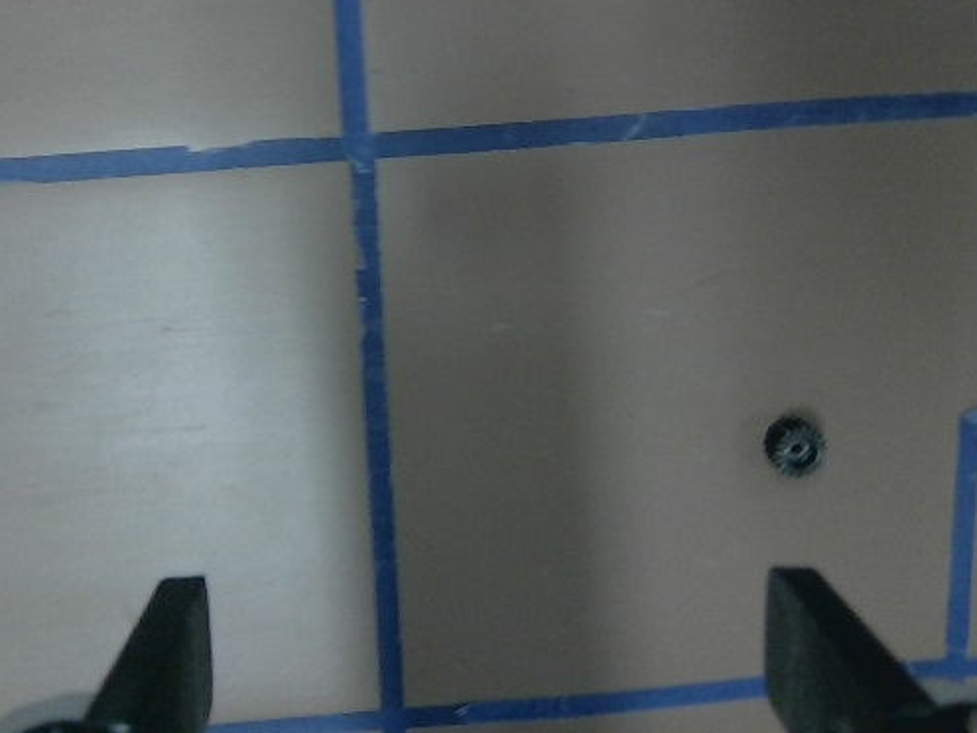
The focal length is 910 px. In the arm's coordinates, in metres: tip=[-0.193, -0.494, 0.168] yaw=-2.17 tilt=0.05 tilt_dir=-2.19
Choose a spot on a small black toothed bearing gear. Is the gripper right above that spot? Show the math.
Small black toothed bearing gear: at (792, 438)
Spot straight below the gripper: (423, 352)
Gap right in the image ≈ 0.148 m
Gap up in the image ≈ -0.039 m
Image right, in the arm's axes = (cos(yaw), sin(yaw)) = (cos(-2.17), sin(-2.17)) = (-0.564, -0.826)
Image up, in the arm's axes = (-sin(yaw), cos(yaw)) = (0.826, -0.564)
Move = gap right × image right + gap up × image up = 0.148 × (-0.564, -0.826) + (-0.039) × (0.826, -0.564) = (-0.116, -0.100) m
Goal = tip + move = (-0.193, -0.494) + (-0.116, -0.100) = (-0.309, -0.594) m
Length of the move = √((-0.116)² + (-0.100)²) = 0.153 m
Lined up (within 0.02 m)? 0.153 ≥ 0.02, so no
